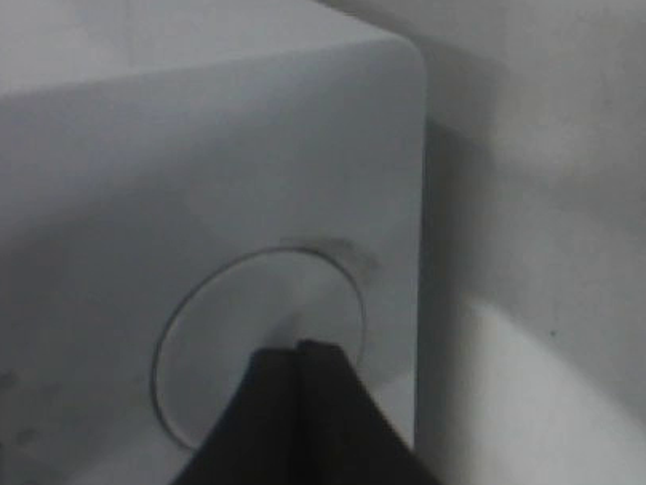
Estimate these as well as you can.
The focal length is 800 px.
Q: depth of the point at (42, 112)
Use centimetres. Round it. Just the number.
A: 10
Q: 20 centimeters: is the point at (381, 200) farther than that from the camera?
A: no
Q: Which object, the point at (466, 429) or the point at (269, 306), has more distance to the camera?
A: point at (466, 429)
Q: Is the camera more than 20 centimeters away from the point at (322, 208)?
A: no
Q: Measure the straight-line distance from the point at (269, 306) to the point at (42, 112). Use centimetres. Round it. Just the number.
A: 4
